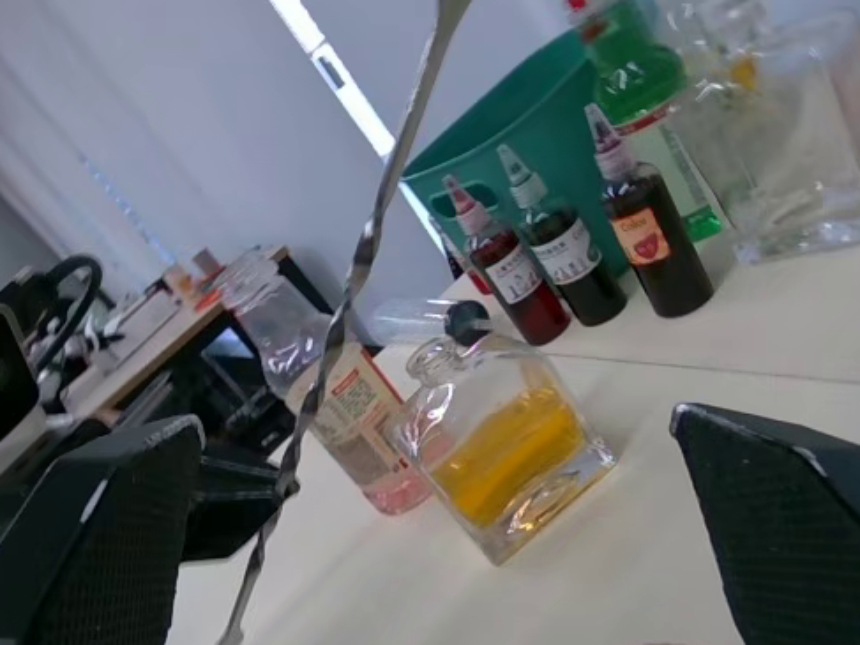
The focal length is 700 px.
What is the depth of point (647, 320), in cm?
47.4
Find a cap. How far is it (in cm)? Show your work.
Location: (530, 189)
Edge pixels: (506, 145), (536, 204)
Apparent size = √((536 - 506)² + (204 - 145)²) = 66 px
True size ≈ 4.4 cm
Depth = focal length · true size / apparent size = 700 · 4.4 / 66 = 46.7 cm
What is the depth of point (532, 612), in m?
0.333
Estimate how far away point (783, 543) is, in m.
0.077
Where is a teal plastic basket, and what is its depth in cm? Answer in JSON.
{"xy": [534, 115], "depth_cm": 48.4}
